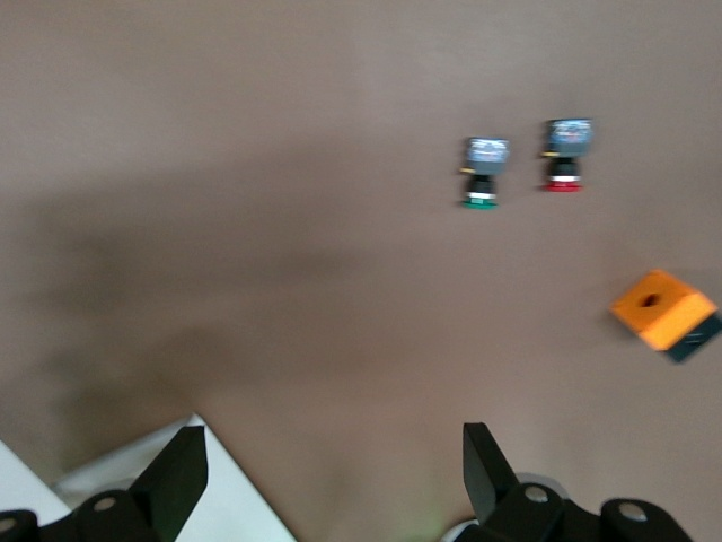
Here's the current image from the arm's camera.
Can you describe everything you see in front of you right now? I'm looking at a plain brownish surface with a soft shadow on the left and white shapes at the lower left. Two small dark items with bluish tops sit toward the upper right, one with a green end and one with a red end, and an orange block with a dark hole and a dark end lies below them near the right edge. Black gripper parts show along the bottom of the view.
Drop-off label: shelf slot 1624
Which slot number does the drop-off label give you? The label gives shelf slot 1624.
Distance between pixel [543, 158] and the orange block at [663, 312] please
Round it. About 22 cm.
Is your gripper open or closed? Open
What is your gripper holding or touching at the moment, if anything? Nothing that I can see
